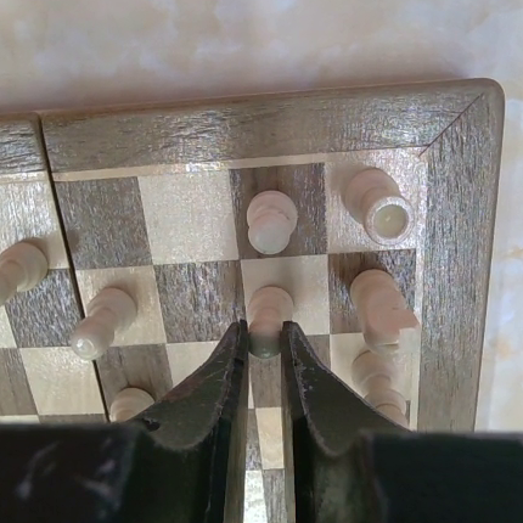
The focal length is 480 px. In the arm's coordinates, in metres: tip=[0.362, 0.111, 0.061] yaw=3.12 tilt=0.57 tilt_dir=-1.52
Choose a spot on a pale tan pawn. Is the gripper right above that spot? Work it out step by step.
Pale tan pawn: at (18, 270)
Where the gripper would land: (267, 332)
Error right in the picture ~ -0.080 m
Error up in the picture ~ 0.016 m
Picture right, in the arm's axes = (cos(yaw), sin(yaw)) = (cos(3.12), sin(3.12)) = (-1.000, 0.022)
Picture up, in the arm's axes = (-sin(yaw), cos(yaw)) = (-0.022, -1.000)
Move = error right * picture right + error up * picture up = -0.080 * (-1.000, 0.022) + 0.016 * (-0.022, -1.000) = (0.080, -0.018) m
New position = tip + move = (0.362, 0.111) + (0.080, -0.018) = (0.442, 0.093) m
Distance to move = sqrt(0.080**2 + (-0.018)**2) = 0.082 m
Lined up (within 0.02 m)? 0.082 >= 0.02, so no
